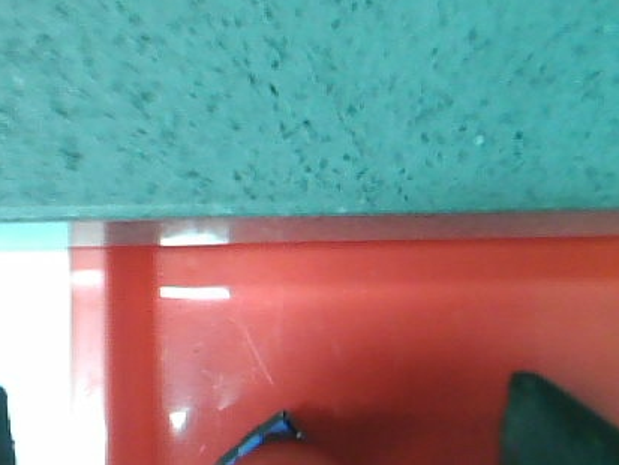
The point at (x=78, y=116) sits 18 cm from the camera.
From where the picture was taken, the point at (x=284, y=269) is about 27 cm away.
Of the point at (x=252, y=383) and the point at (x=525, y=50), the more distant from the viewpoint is the point at (x=252, y=383).
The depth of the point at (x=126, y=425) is 24 cm.
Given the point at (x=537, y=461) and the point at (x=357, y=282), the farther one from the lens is the point at (x=357, y=282).
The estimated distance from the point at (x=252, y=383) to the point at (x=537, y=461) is 17 cm.
